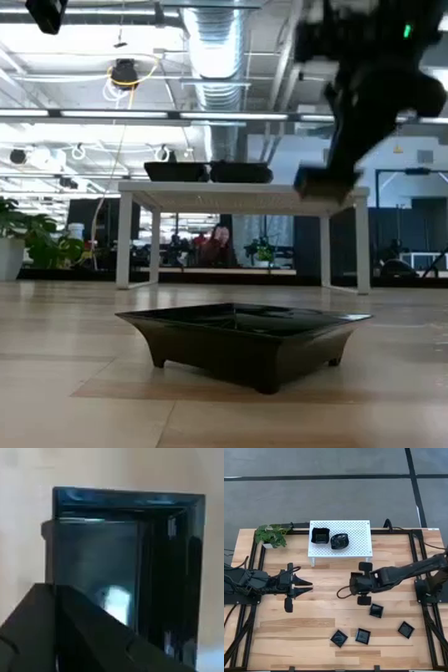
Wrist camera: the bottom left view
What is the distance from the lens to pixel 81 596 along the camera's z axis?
9.9cm

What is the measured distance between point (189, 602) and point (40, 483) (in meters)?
0.130

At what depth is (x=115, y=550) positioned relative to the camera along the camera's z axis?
0.407 feet

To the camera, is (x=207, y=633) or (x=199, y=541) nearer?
(x=199, y=541)

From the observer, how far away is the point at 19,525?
22.3 cm

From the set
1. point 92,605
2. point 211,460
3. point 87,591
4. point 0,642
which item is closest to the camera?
point 0,642

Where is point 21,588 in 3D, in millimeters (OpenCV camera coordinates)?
(-51, 16, 225)

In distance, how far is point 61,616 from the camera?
89 millimetres

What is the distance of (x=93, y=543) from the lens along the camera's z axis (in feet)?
0.394

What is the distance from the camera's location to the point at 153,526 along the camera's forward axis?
0.129 metres

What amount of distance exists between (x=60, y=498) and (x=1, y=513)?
121mm

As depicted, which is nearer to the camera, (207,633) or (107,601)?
(107,601)

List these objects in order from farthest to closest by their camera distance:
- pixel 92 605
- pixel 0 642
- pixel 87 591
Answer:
pixel 87 591 > pixel 92 605 > pixel 0 642

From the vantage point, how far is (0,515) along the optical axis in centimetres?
21.7

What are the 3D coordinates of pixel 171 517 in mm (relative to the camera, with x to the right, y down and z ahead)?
(17, -13, 129)

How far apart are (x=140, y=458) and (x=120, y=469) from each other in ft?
0.057

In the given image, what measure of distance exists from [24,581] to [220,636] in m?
0.154

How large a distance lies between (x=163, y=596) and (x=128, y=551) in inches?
0.70

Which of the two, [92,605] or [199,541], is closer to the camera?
[92,605]

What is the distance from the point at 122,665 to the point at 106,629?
0.048 feet

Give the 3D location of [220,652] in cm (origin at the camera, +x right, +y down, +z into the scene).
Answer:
(7.2, 6.3, 31.1)

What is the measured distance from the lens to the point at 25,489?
0.737 feet

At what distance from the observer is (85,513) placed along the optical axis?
0.114m
